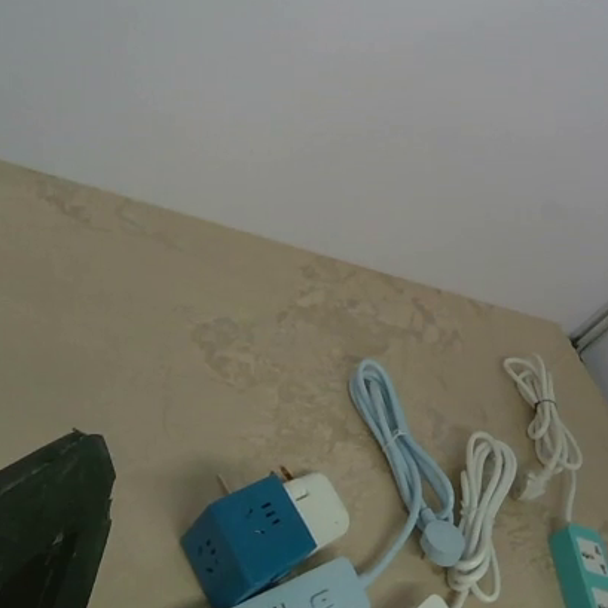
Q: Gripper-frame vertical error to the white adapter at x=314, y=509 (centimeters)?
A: Down 30.9 cm
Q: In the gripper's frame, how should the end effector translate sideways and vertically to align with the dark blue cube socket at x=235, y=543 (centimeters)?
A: Left 8.7 cm, down 24.9 cm
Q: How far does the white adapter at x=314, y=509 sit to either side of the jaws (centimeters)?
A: Left 4.6 cm
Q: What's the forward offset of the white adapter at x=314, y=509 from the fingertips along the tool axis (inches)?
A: 10.2 in
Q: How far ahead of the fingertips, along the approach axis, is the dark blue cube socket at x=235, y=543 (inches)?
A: 7.1 in
